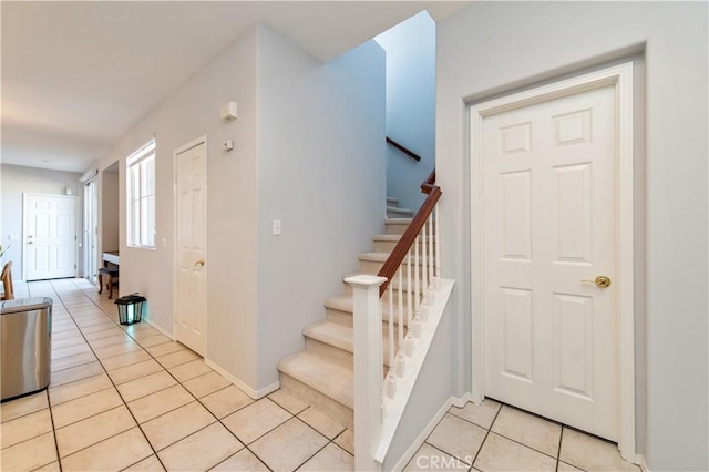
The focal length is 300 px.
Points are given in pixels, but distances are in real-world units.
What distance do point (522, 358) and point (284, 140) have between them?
2.27 meters

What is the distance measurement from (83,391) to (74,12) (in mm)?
2691

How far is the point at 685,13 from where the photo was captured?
52.9 inches

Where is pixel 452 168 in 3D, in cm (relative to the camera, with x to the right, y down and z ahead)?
(67, -46, 205)

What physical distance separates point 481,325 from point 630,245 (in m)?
0.94

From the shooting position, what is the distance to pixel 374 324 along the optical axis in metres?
1.40

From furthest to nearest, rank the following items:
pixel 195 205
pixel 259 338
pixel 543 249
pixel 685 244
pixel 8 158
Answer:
pixel 8 158, pixel 195 205, pixel 259 338, pixel 543 249, pixel 685 244

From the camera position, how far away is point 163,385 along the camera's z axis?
2324mm

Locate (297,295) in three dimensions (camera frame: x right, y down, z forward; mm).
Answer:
(-463, 481, 2426)

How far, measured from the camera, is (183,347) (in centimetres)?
305

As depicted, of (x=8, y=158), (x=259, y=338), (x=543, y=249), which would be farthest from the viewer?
(x=8, y=158)

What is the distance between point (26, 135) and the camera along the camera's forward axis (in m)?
4.55

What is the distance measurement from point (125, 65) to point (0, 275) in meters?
3.12

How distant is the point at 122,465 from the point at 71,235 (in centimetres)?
829

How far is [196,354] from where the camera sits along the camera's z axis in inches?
113

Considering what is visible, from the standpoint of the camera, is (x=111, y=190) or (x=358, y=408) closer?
(x=358, y=408)

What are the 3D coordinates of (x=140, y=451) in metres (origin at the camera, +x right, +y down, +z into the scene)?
(-1.16, 1.17, 1.62)

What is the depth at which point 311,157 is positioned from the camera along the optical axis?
2537mm

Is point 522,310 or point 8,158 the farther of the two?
point 8,158

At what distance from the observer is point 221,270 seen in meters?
2.49

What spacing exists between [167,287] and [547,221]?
143 inches

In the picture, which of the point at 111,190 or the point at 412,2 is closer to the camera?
the point at 412,2

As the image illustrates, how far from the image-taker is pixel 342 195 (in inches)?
112
